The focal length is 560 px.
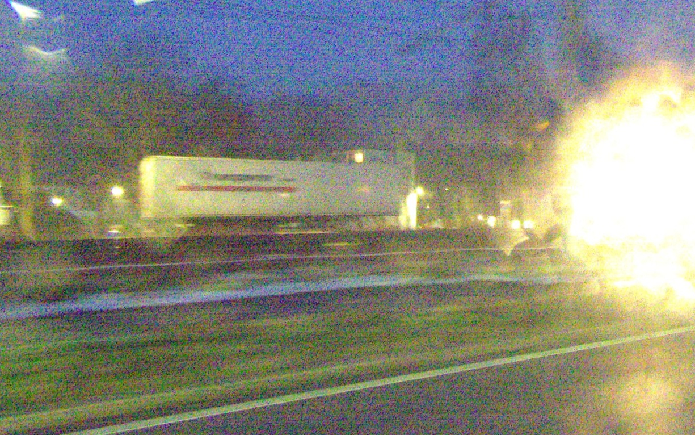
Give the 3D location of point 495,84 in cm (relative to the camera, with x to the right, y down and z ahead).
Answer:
(1402, -1201, 5110)

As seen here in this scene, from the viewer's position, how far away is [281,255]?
385 inches

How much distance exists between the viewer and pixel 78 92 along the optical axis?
34.0m

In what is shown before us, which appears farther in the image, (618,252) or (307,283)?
(618,252)

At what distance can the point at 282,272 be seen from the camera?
29.2 feet

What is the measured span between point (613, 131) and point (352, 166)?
31.9 metres

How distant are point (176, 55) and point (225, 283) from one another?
30909mm

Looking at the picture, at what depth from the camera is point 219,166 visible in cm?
2866

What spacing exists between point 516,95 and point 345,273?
1823 inches

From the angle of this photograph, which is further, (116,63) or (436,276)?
(116,63)

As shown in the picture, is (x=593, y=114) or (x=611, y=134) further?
(x=611, y=134)

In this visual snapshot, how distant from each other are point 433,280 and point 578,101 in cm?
537

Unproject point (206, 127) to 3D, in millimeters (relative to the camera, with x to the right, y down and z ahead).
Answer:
(-9419, -5900, 39009)

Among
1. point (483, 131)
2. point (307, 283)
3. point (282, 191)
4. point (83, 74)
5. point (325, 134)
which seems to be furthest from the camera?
point (483, 131)

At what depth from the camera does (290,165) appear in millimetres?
30181

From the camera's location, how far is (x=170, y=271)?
27.2ft

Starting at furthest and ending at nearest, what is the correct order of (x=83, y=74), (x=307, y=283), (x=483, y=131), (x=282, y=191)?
(x=483, y=131)
(x=83, y=74)
(x=282, y=191)
(x=307, y=283)

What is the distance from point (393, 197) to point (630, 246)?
20.9 metres

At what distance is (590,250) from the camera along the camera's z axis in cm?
1175

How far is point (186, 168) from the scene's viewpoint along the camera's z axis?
92.2 feet

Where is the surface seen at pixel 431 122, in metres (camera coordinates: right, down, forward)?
(8.25, -8.85, 53.81)

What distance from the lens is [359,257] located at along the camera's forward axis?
1038 cm

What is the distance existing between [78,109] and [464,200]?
28.6 metres
